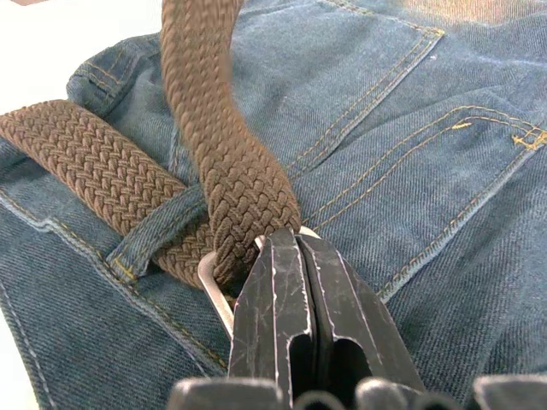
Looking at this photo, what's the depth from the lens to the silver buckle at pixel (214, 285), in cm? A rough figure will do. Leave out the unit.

10

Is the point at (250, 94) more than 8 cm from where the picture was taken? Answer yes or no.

yes

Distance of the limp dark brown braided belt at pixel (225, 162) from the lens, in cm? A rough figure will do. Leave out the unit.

10

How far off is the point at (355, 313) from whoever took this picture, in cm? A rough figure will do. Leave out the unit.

6

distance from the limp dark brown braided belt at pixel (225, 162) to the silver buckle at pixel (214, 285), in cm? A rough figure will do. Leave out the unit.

4

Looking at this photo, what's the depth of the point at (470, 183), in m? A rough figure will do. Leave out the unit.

0.13

